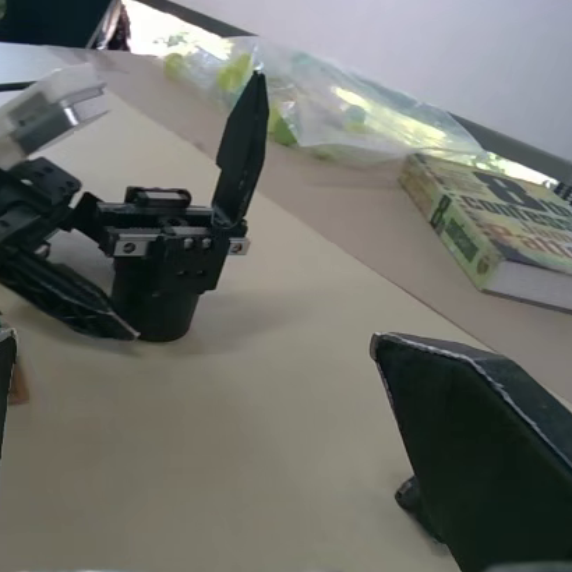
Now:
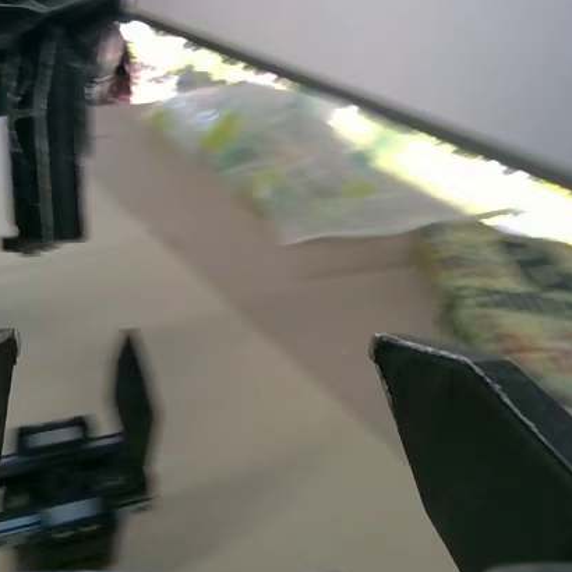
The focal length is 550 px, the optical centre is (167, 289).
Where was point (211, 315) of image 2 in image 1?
hidden
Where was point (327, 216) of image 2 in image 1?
[331, 139]
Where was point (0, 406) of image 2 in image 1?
on the gripper
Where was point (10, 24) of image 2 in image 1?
out of view
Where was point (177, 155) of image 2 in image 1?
[192, 89]
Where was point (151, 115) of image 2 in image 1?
[167, 57]
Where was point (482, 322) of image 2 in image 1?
[466, 214]
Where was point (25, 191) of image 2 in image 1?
moved
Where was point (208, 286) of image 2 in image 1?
hidden
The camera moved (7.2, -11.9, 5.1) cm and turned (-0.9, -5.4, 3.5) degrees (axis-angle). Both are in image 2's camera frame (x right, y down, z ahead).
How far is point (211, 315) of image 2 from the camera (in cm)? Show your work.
Same point in image 1: hidden, so can't triangulate
Depth ≈ 42.6 cm
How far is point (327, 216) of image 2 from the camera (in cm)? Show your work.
Same point in image 1: (331, 139)
Lens distortion: small
With the camera's turn undone = (331, 139) rotated by (0.9, 5.4, -3.5) degrees = (380, 113)
Parallax in y = 113 - 216 = -103 px
Pixels from centre = 113 - 289 = -176 px
Depth = (focal length · move down - pixels from centre · move ahead) / parallax = (550 · (-11.9) - (-176) · 5.1) / (-103) = (-6545 - (-897.6)) / (-103) = -5647.4 / (-103) = 54.8 cm
